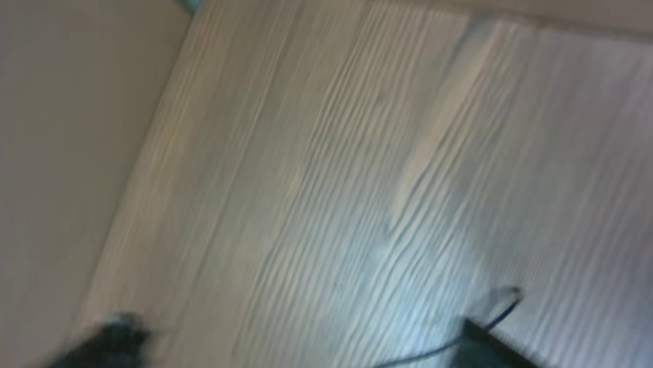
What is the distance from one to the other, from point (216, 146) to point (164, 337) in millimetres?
260

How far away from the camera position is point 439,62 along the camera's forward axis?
45.8 cm

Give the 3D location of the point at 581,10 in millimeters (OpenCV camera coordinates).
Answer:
(240, -164, 397)

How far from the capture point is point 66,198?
509 mm

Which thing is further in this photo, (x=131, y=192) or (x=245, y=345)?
(x=131, y=192)

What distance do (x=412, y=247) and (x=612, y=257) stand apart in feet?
0.577

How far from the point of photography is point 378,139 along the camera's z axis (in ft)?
1.535

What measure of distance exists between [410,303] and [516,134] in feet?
0.665

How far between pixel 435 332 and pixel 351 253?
0.383 ft

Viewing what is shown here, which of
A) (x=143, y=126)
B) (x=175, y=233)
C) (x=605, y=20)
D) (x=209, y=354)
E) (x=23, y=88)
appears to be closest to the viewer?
(x=605, y=20)

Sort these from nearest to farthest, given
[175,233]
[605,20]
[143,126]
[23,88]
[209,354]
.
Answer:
1. [605,20]
2. [23,88]
3. [209,354]
4. [175,233]
5. [143,126]

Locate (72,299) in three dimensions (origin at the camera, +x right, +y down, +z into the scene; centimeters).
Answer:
(-36.6, 16.6, 56.6)

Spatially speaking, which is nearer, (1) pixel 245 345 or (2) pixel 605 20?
(2) pixel 605 20

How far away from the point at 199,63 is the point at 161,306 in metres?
0.339

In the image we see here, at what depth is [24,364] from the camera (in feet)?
1.739

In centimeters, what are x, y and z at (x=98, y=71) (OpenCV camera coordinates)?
(-28.4, -14.1, 49.3)

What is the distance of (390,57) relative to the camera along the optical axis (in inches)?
18.82

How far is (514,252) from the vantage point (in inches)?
15.95

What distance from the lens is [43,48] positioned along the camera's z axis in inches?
16.92

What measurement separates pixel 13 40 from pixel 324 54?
1.109 ft

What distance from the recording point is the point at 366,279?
1.472 feet

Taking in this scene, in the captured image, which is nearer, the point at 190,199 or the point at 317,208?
the point at 317,208

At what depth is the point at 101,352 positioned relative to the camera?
0.230ft
